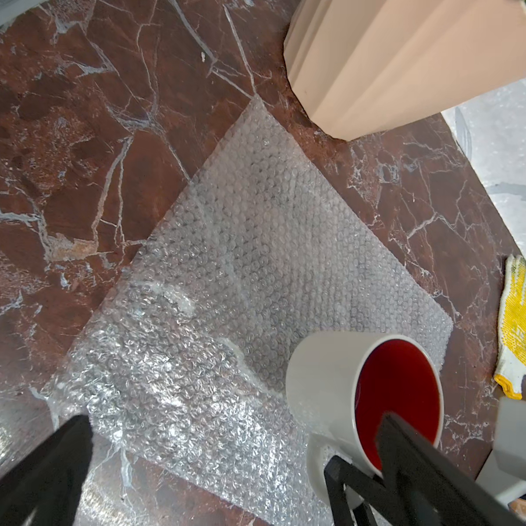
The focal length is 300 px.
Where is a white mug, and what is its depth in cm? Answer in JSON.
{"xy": [327, 360], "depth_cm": 21.1}
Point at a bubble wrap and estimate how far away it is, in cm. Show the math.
Pixel: (260, 265)
Endpoints: (174, 472), (355, 215)
Apparent size = √((355 - 174)² + (472 - 215)²) = 314 px
True size ≈ 30.8 cm
Distance from the camera = focal length · true size / apparent size = 300 · 30.8 / 314 = 29.4 cm
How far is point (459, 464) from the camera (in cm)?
41.1
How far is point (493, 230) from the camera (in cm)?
50.3
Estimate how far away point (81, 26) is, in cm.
23.4
